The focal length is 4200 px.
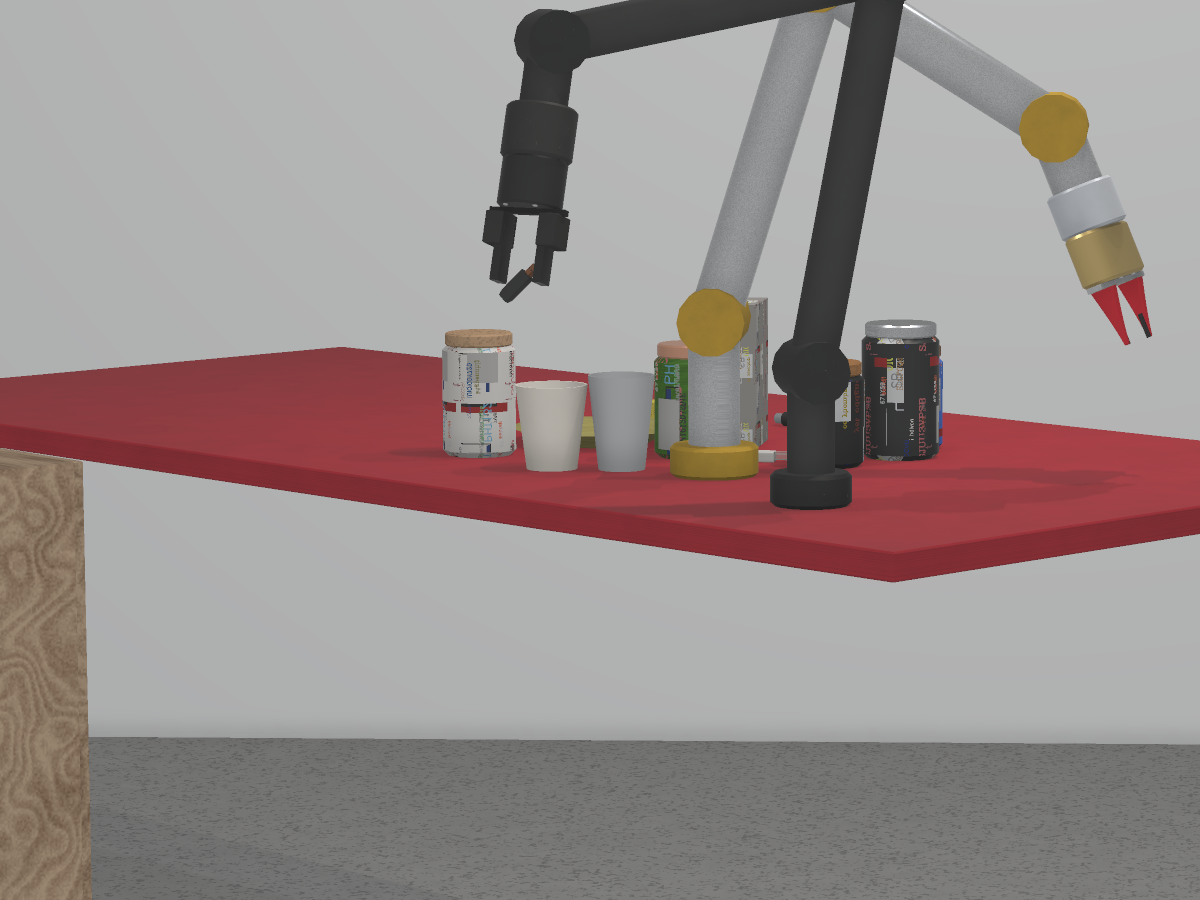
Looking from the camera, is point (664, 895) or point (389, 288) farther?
point (389, 288)

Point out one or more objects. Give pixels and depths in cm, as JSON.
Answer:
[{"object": "jar", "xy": [479, 393], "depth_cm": 476.0}, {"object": "cup", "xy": [621, 418], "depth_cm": 463.1}]

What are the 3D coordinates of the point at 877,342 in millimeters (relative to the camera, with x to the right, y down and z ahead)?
(312, -121, 4716)

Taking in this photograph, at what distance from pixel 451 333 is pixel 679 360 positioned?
265 mm

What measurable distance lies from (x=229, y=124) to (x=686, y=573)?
1.106 meters

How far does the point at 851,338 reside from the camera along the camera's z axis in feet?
23.658

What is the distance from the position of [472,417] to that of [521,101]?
1.946 feet

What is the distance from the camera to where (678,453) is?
4.582 metres

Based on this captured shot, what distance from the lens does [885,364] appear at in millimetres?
4712

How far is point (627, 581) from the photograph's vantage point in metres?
7.289

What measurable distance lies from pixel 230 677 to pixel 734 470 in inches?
115.05

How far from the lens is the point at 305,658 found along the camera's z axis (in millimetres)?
7342

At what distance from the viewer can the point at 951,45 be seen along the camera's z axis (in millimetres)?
4513

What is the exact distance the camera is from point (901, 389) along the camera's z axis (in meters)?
4.711

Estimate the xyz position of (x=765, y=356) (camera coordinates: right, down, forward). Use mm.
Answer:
(193, -109, 4895)

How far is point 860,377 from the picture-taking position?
183.70 inches

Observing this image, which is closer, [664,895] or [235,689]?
[664,895]

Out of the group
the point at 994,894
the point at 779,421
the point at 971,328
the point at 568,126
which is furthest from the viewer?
the point at 971,328
